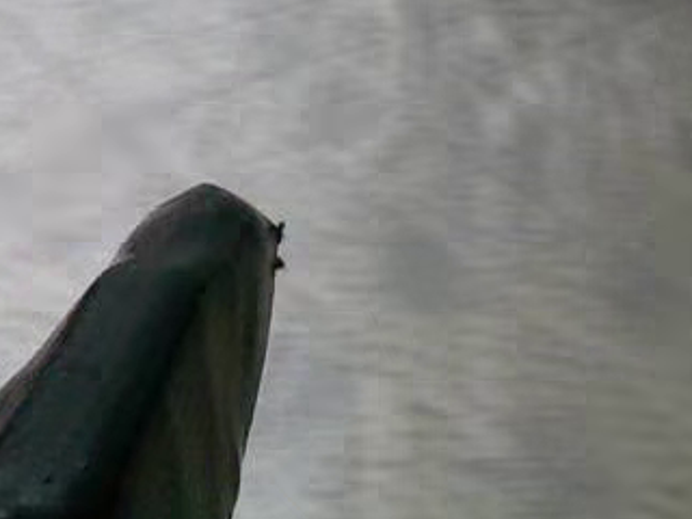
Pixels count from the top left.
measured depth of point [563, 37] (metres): 0.80
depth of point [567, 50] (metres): 0.79
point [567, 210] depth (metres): 0.62
